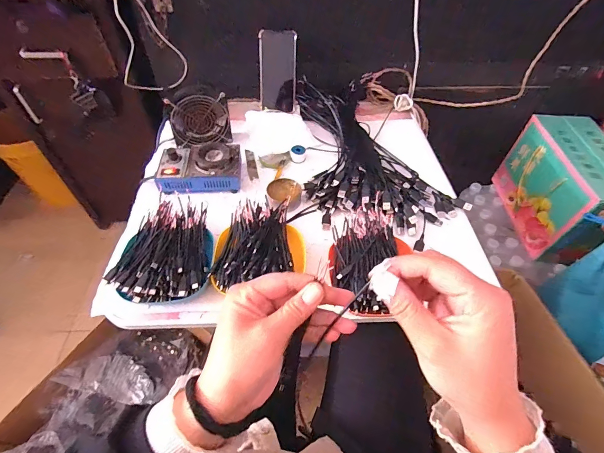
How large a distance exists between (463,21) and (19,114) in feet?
4.11

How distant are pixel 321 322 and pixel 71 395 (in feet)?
2.30

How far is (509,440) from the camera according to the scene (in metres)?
0.21

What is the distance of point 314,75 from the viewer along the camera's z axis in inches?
30.64

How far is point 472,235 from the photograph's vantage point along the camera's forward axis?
569 millimetres

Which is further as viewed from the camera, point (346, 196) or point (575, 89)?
point (575, 89)

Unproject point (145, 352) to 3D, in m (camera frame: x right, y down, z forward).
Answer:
(-0.388, 0.311, 0.801)

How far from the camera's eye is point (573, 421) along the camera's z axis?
62.0cm

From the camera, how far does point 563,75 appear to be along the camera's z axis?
2.712 feet

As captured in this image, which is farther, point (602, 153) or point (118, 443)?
point (602, 153)

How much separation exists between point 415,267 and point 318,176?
17.27 inches

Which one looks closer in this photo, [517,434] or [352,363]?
[517,434]

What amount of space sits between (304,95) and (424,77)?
28.9cm

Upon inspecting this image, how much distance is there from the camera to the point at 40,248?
1.14 m

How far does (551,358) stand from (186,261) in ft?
2.48

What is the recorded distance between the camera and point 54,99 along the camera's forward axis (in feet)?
2.85

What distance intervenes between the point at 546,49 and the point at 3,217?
66.52 inches

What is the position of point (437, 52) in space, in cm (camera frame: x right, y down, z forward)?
(30.6, -39.5, 75.9)

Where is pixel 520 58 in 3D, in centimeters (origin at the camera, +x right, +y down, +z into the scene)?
(49.8, -38.3, 76.7)

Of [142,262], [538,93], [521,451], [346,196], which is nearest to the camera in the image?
[521,451]

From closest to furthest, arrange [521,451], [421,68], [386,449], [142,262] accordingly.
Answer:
[521,451] < [386,449] < [142,262] < [421,68]

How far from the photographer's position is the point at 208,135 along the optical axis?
69.4cm

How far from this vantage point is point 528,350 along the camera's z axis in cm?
74.0
